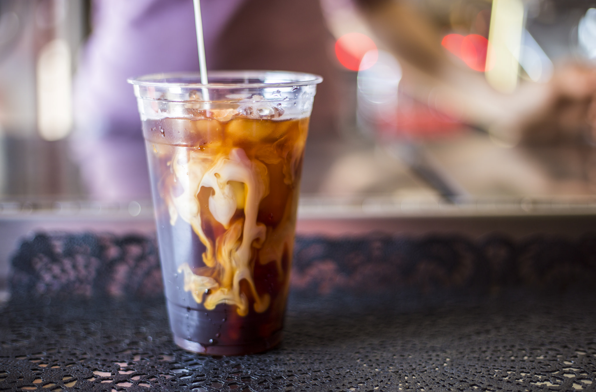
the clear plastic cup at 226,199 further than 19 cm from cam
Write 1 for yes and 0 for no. 1
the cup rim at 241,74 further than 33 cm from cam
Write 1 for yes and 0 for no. 1
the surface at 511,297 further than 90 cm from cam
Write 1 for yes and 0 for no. 0
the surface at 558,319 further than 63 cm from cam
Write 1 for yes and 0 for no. 0
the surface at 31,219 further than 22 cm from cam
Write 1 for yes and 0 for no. 1
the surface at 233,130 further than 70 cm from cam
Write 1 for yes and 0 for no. 0
